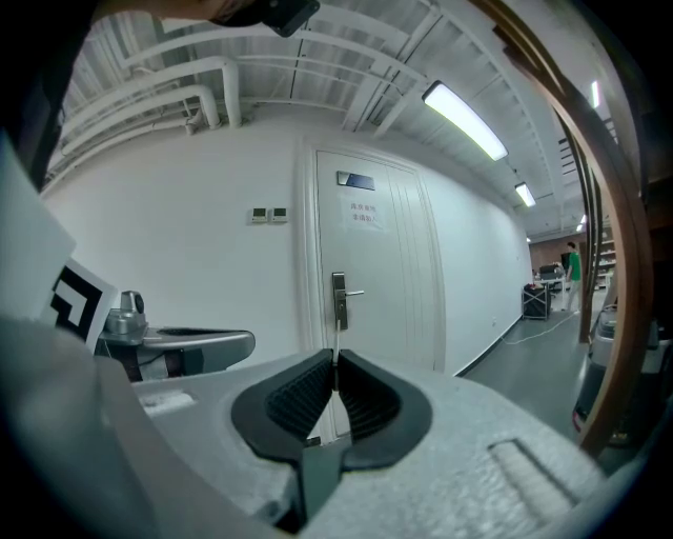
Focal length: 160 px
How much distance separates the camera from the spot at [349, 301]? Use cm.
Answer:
90.0
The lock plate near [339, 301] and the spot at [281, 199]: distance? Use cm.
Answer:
66.1
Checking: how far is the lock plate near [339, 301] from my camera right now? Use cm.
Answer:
87.4
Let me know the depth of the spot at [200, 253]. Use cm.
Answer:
66.0
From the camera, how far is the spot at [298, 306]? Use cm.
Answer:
80.0
